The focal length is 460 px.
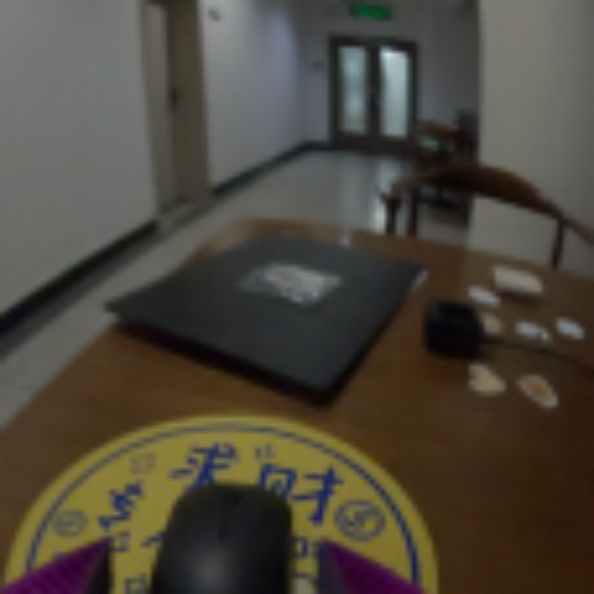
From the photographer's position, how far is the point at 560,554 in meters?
0.199

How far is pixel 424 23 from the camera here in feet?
18.381

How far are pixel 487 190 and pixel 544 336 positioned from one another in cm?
95.0

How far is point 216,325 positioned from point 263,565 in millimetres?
242

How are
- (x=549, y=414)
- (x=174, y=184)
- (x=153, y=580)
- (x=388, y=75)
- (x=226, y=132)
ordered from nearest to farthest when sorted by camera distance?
(x=153, y=580), (x=549, y=414), (x=174, y=184), (x=226, y=132), (x=388, y=75)

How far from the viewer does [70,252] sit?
2072mm

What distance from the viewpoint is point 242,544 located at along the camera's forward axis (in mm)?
162

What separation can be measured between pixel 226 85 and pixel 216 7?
781 mm

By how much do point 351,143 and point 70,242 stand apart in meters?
5.510

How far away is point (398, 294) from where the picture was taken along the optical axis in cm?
47.2

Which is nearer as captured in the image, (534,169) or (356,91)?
(534,169)

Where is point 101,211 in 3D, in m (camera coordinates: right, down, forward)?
(-1.030, -0.502, 2.298)

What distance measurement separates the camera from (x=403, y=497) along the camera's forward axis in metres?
0.236

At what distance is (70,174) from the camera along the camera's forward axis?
1.989 meters

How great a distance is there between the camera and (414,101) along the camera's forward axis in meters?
6.151

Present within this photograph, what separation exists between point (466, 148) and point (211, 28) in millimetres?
2702

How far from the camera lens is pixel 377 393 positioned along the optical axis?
330mm

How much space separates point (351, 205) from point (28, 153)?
2.745m

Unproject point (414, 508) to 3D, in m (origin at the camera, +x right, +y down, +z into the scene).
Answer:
(0.070, 0.113, 0.230)

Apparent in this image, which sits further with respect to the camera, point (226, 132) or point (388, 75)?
point (388, 75)

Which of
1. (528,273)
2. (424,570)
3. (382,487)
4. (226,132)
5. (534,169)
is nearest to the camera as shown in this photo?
(424,570)

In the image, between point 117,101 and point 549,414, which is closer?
point 549,414

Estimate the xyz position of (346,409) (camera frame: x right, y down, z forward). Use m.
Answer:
(0.036, 0.076, 0.310)
